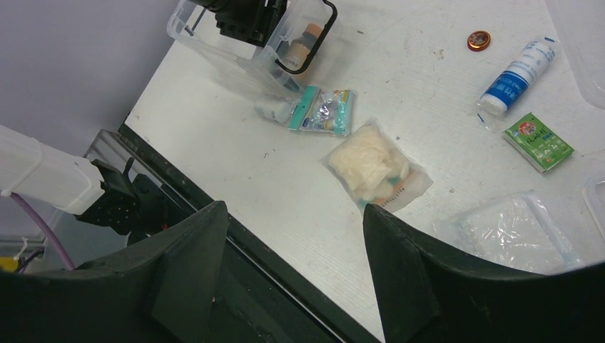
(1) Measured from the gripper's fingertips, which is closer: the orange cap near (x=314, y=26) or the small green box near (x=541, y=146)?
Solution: The small green box.
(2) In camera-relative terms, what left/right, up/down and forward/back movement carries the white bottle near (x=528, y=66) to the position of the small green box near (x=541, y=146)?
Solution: Right by 2 mm, down by 89 mm and back by 15 mm.
